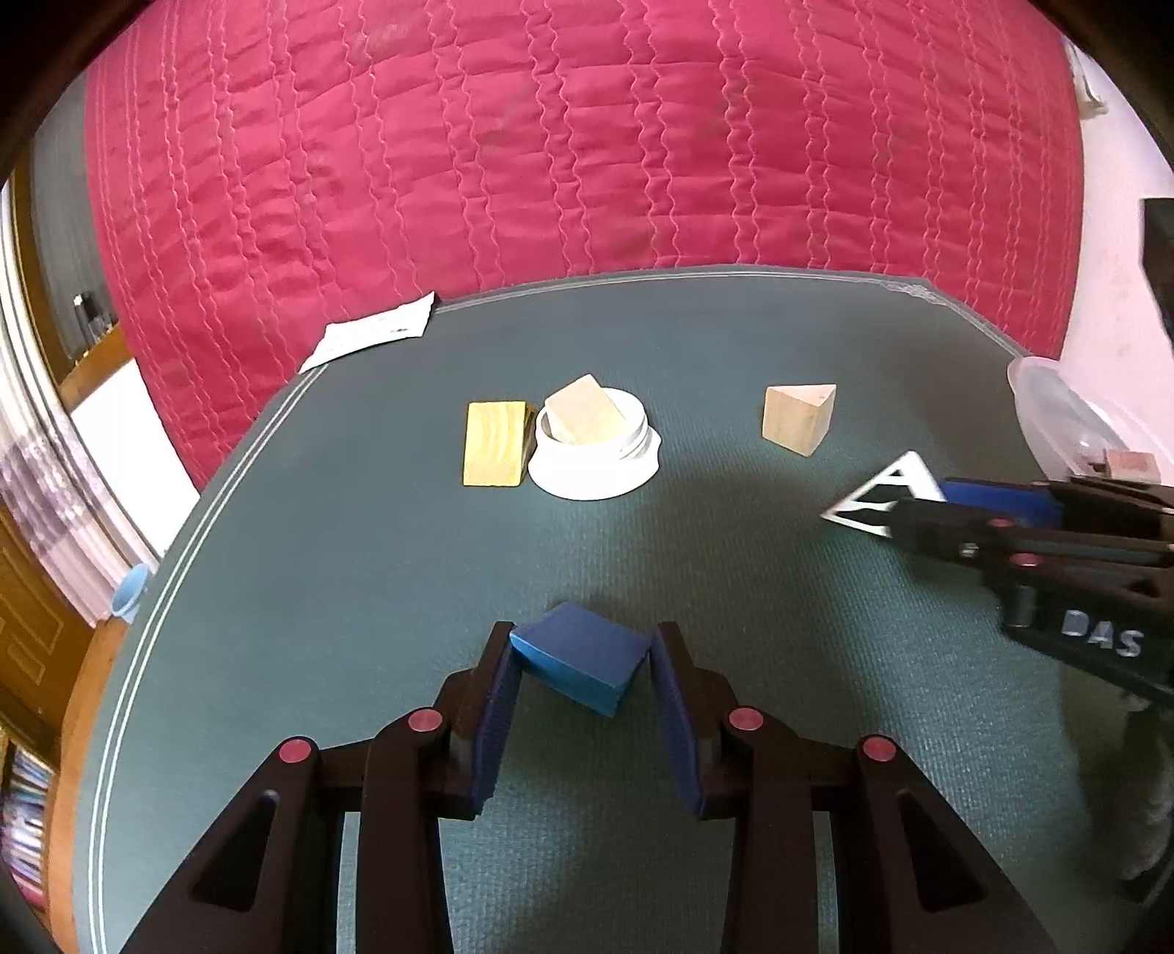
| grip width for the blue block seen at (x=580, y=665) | 0.030 metres. |
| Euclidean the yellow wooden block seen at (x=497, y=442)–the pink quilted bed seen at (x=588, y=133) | 0.397 metres. |
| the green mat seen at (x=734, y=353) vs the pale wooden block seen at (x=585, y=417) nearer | The pale wooden block. |
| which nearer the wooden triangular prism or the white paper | The wooden triangular prism. |
